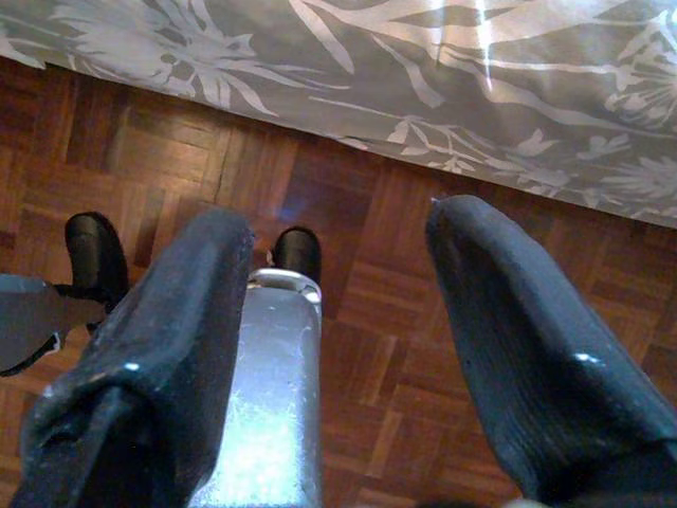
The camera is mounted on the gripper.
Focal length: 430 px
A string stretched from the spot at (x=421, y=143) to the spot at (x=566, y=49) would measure 17.3 centimeters.
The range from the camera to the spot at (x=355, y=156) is 62.7 centimeters.
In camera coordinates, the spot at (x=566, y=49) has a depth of 23.4 centimeters.
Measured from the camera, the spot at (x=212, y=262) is 7.0 centimeters away.
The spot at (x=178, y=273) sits 6.6 centimeters from the camera.
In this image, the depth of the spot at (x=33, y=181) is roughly 64.0 centimeters.
